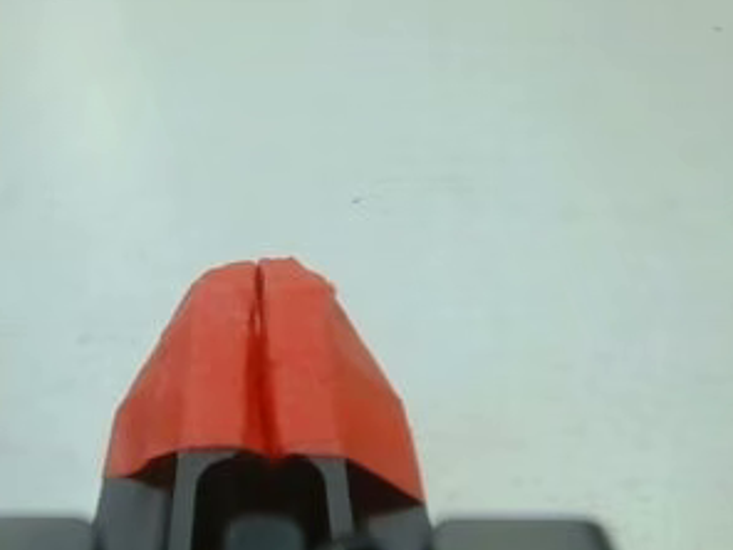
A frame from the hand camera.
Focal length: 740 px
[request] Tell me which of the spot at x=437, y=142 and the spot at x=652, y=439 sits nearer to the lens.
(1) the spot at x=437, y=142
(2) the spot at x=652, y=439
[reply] 2
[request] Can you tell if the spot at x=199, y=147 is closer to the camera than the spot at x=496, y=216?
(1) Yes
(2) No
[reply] 2
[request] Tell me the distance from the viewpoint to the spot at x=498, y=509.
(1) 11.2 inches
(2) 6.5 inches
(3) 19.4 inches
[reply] 2
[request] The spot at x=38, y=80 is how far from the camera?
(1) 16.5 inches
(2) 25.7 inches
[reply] 1
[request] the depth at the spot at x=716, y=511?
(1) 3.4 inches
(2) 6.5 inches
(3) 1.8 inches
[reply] 2
